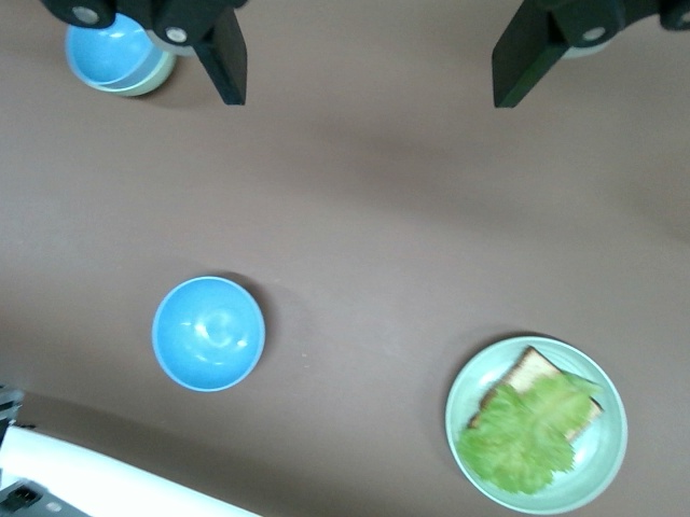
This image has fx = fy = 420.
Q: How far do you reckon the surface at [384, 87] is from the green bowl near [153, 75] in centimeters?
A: 30.2 cm
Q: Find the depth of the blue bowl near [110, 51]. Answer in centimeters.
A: 57.1 cm
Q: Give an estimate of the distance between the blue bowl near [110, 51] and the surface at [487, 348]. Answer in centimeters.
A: 63.4 cm
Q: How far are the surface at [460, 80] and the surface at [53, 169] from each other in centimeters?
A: 57.1 cm
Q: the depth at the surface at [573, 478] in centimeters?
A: 48.8 cm
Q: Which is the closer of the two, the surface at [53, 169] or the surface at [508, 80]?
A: The surface at [508, 80]
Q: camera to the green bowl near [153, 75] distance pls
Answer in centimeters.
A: 54.2 cm
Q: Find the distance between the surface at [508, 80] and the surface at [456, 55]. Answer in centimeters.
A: 46.2 cm
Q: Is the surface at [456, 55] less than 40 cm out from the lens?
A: No
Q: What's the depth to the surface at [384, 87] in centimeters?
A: 54.8 cm
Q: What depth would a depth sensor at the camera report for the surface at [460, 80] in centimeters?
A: 53.9 cm
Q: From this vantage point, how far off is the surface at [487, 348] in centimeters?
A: 49.4 cm
